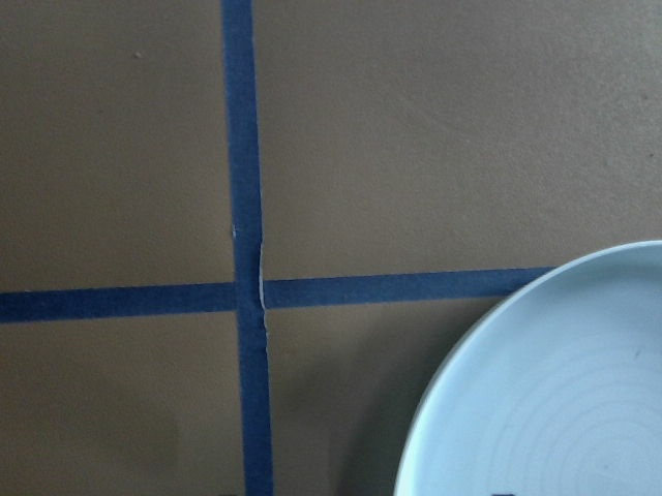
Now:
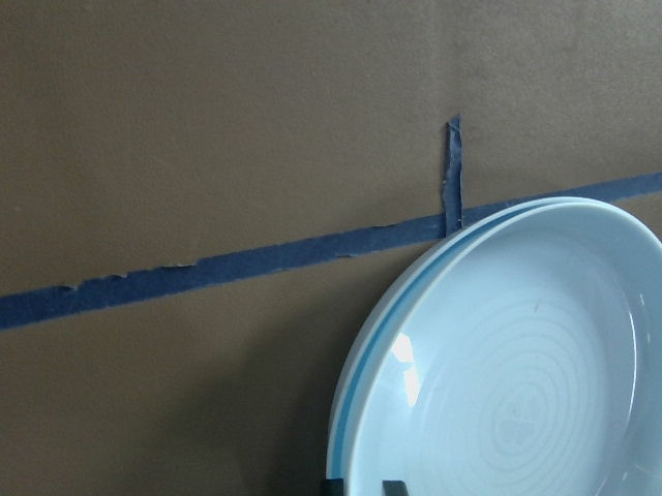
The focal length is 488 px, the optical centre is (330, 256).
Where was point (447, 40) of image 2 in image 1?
out of view
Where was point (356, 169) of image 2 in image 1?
out of view
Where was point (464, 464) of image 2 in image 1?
out of view
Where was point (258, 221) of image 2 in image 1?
out of view
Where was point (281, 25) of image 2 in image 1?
out of view
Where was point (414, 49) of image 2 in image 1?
out of view
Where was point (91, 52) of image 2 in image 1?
out of view
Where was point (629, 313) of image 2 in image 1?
out of view
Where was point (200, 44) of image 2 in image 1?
out of view
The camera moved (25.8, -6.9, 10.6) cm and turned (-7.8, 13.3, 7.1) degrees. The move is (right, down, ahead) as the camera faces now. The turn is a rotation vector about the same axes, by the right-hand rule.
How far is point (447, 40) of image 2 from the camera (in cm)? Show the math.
Match in image 1: out of view, so can't triangulate
Depth ≈ 18.2 cm
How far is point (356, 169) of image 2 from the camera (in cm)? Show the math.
Match in image 1: out of view, so can't triangulate
Depth ≈ 17.8 cm
